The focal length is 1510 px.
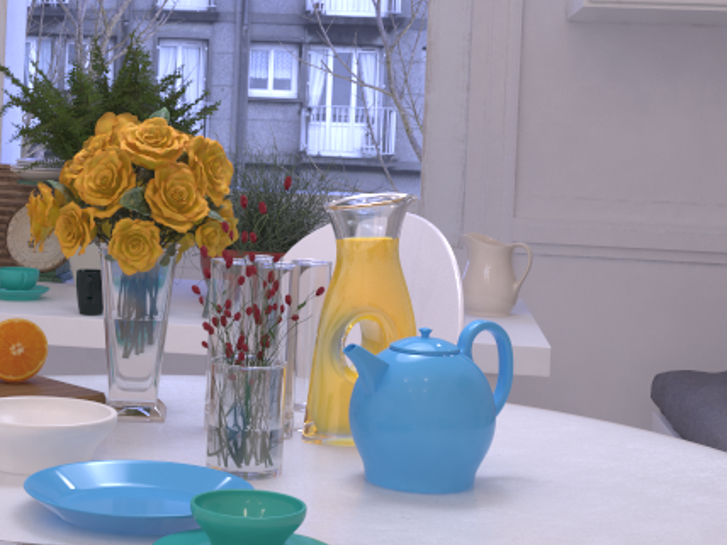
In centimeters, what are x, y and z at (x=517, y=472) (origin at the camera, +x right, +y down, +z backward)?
(15, 20, -154)

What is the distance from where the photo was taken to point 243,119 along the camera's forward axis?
6884 millimetres

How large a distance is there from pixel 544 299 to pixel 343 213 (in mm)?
2013

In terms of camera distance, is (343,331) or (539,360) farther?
(539,360)

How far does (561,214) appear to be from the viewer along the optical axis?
3528 mm

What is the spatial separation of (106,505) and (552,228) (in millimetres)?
2339

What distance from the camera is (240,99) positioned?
271 inches

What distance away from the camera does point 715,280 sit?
11.6ft

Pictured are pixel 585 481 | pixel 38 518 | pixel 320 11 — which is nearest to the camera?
pixel 38 518

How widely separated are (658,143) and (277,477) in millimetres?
2247

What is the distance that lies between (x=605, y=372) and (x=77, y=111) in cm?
138

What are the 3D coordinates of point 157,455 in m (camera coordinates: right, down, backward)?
(-0.21, 0.18, -1.51)

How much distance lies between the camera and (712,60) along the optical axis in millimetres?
3490

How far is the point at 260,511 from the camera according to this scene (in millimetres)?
1190

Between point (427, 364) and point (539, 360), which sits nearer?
point (427, 364)

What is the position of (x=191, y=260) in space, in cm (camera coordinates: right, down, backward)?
(-41, -3, -357)

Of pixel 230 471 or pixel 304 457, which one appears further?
pixel 304 457

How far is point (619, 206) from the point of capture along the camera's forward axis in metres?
3.52

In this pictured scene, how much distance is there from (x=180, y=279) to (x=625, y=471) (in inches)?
72.8

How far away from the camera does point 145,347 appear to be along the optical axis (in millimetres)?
1669

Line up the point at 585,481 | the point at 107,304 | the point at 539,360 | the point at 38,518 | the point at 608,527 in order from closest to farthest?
the point at 38,518 < the point at 608,527 < the point at 585,481 < the point at 107,304 < the point at 539,360

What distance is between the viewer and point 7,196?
10.7 ft

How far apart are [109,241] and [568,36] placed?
84.0 inches
